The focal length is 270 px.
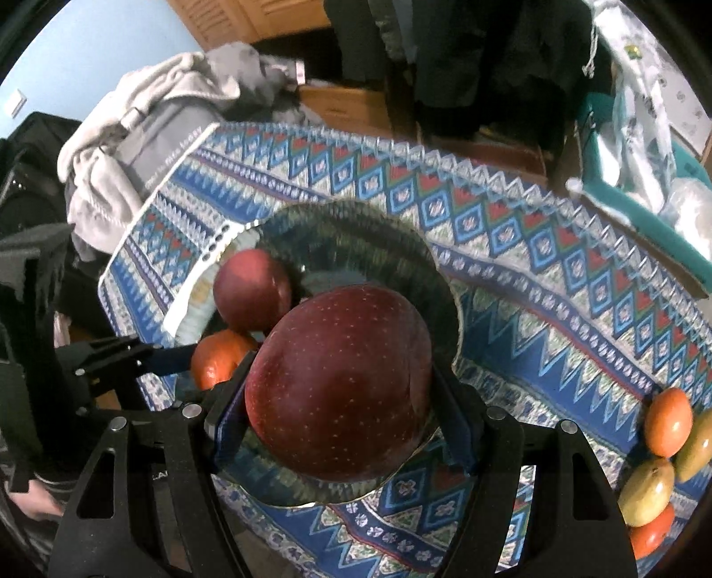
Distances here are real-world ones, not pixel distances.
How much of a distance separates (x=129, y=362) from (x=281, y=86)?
793 mm

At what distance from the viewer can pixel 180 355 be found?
15.6 centimetres

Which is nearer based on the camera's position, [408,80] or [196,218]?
[196,218]

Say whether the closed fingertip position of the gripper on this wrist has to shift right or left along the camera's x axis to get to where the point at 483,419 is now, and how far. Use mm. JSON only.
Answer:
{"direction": "right", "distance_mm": 40}

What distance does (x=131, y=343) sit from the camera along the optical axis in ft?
0.49

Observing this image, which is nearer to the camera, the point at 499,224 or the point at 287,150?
the point at 499,224

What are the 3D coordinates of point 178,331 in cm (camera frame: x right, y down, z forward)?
(-16.4, 4.4, 23.3)

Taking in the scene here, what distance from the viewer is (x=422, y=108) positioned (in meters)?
0.59

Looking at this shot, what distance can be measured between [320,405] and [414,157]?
26.3 cm

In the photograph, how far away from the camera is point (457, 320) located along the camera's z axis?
0.15m

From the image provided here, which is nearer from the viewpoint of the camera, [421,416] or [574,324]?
[421,416]

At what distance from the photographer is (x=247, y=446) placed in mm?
205

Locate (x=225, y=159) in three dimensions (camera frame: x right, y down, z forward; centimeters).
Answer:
(-18.3, -19.8, 36.4)

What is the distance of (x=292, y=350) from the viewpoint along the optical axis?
2.81 inches

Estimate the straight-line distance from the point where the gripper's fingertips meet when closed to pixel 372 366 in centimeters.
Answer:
6.4

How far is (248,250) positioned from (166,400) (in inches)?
7.68

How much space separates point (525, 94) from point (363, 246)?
0.43 metres

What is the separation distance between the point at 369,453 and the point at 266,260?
17.5cm

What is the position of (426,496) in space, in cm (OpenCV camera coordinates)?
(5.5, 14.0, 13.9)

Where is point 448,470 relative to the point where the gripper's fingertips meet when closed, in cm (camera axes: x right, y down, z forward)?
(6.8, 8.5, 1.4)

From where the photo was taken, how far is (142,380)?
9.99 inches

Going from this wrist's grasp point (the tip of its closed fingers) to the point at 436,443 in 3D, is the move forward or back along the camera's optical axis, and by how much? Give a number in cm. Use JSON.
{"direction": "forward", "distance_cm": 2.5}

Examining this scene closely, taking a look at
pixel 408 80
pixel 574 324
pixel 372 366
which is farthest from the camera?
pixel 408 80

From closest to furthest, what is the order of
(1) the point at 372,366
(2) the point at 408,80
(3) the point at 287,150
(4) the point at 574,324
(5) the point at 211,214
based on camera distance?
1. (1) the point at 372,366
2. (4) the point at 574,324
3. (3) the point at 287,150
4. (5) the point at 211,214
5. (2) the point at 408,80

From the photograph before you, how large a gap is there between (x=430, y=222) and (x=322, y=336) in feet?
0.66

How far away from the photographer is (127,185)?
36.3cm

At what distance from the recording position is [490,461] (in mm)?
51
